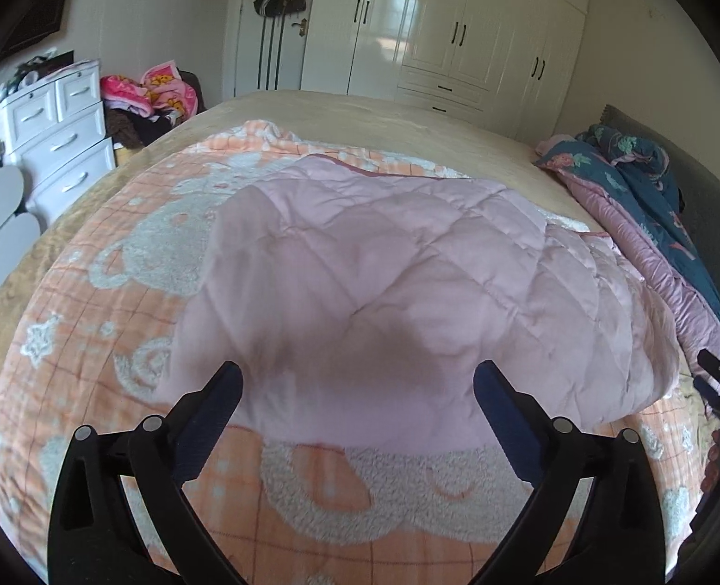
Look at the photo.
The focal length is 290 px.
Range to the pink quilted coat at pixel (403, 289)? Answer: 6.8 inches.
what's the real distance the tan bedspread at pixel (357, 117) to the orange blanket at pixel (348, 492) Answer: 38.8 inches.
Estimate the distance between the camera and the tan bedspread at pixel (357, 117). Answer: 32.6 inches.
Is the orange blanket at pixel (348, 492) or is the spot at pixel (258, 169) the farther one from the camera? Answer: The spot at pixel (258, 169).
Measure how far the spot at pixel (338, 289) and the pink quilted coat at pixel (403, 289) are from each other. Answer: 1.6 inches.
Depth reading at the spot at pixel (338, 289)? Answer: 6.7 inches.
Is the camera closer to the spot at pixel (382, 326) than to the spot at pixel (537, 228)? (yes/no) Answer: Yes.
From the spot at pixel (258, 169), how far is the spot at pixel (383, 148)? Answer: 13.1 inches.
